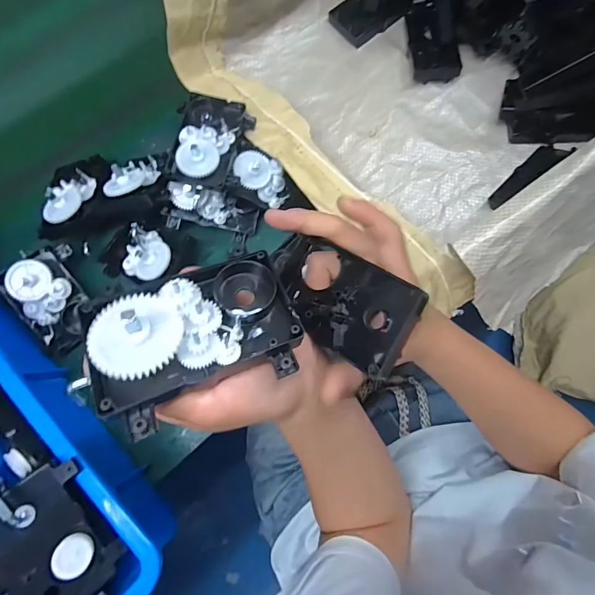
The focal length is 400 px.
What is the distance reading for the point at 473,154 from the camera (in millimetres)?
455

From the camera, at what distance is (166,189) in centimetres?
43.3

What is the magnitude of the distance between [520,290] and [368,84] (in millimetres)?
315

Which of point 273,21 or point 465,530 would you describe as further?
point 273,21

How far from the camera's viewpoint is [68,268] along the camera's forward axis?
45.6 cm

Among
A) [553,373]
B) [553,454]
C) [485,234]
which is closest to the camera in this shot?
[485,234]

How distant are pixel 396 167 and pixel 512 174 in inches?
5.37

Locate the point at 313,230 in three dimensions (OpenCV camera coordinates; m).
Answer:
(0.013, -0.048, 0.273)

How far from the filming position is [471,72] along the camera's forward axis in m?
0.47

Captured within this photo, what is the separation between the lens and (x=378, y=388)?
0.54 metres

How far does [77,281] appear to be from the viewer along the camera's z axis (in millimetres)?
460

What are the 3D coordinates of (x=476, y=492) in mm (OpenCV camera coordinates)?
(182, 190, 417)

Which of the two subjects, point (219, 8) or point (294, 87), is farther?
point (294, 87)

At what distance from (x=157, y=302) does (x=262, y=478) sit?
390mm

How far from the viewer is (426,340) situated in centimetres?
32.4

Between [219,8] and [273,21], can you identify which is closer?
[219,8]

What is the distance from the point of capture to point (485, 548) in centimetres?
35.8

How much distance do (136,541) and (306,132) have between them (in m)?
0.40

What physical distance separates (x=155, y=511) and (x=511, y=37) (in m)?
0.64

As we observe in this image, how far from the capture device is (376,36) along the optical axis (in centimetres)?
49.6

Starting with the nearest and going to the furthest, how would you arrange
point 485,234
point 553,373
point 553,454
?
point 485,234, point 553,454, point 553,373

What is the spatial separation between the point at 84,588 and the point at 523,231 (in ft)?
1.48

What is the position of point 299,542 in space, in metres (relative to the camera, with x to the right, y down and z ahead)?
(0.007, 0.259, 0.481)
